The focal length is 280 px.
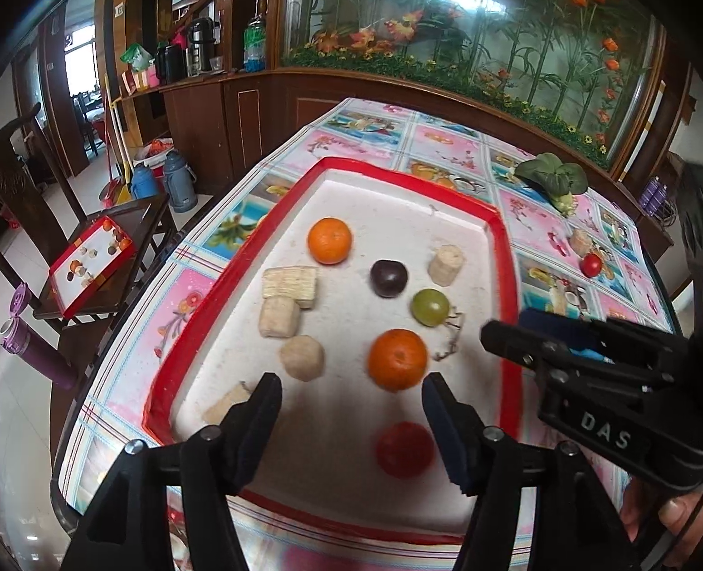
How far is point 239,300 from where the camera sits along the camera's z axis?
0.619 feet

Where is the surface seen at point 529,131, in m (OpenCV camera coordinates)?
(0.779, -0.699, 0.910)

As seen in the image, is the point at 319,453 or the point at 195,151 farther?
the point at 195,151

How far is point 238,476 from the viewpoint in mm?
60

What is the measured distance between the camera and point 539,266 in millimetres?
261

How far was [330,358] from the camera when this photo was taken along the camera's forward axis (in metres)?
0.170

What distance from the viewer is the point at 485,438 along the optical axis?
0.067 m

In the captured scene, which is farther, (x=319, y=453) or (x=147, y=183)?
(x=147, y=183)

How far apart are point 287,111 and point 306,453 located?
4.662 ft

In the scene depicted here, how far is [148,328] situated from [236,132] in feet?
4.442

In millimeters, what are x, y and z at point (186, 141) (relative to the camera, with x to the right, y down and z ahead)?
(-894, -806, 1180)

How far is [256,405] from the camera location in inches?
3.45

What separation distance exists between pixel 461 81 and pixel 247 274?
1.273 meters

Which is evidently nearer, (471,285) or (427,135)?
(471,285)

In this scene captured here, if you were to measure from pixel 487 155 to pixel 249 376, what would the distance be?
1.651 ft

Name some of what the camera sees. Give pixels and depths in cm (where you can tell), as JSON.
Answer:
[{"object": "dark plum", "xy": [389, 277], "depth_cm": 19.1}, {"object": "leafy green vegetable", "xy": [554, 177], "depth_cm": 34.5}, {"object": "green grape", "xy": [430, 307], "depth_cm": 18.0}, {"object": "red-rimmed white tray", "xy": [507, 283], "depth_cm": 20.6}, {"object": "small red tomato", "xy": [592, 264]}]

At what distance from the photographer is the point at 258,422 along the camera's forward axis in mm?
81

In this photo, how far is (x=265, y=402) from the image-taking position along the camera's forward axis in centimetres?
9.1
